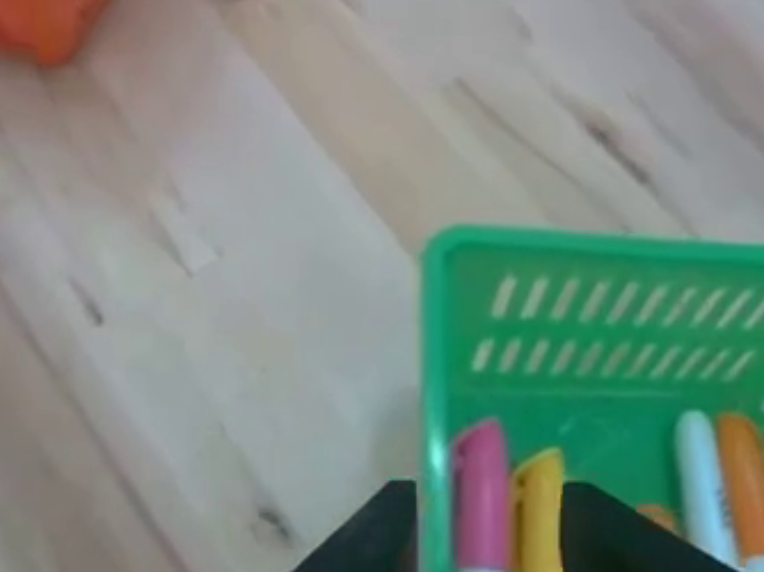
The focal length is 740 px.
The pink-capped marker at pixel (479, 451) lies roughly 6 cm from the fingertips.
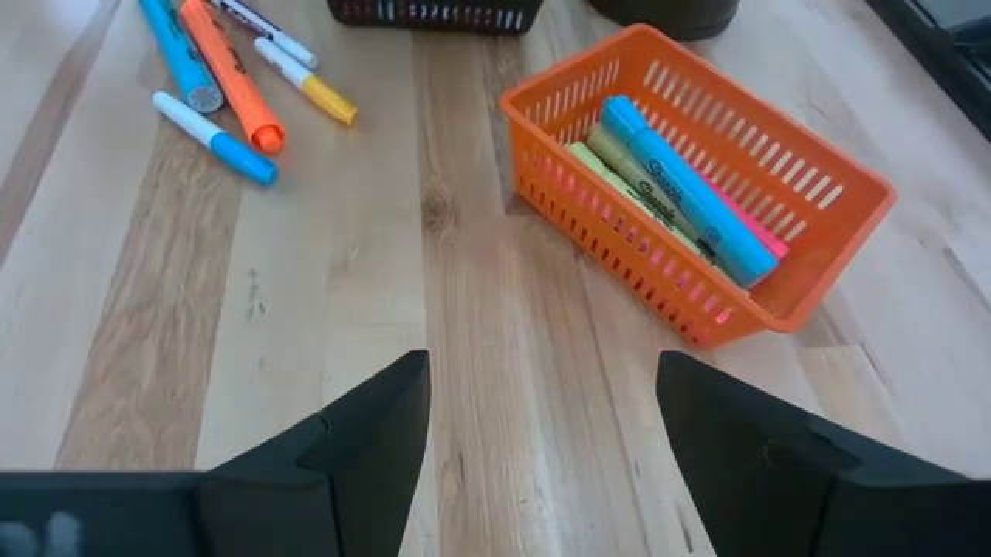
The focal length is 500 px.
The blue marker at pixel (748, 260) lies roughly 15 cm from the fingertips.
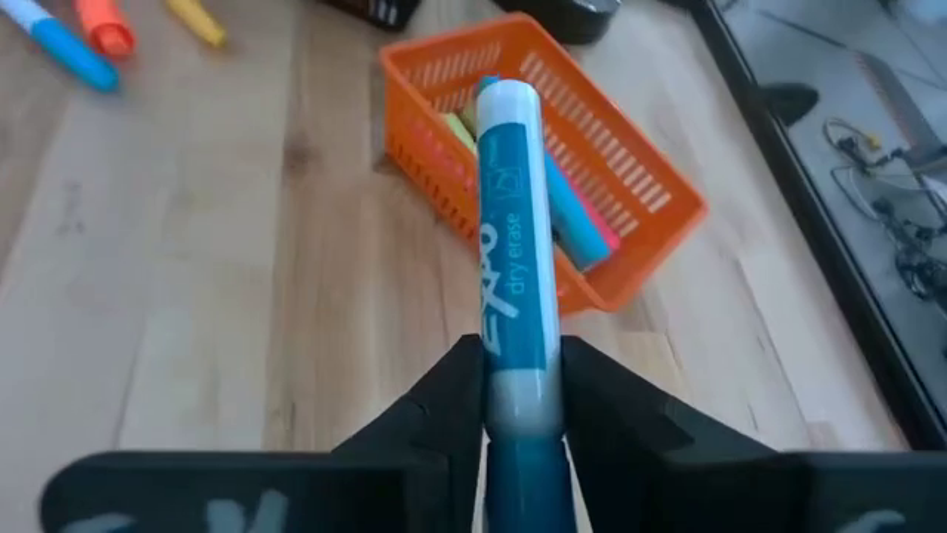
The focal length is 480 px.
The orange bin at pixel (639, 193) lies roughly 19 cm from the fingertips.
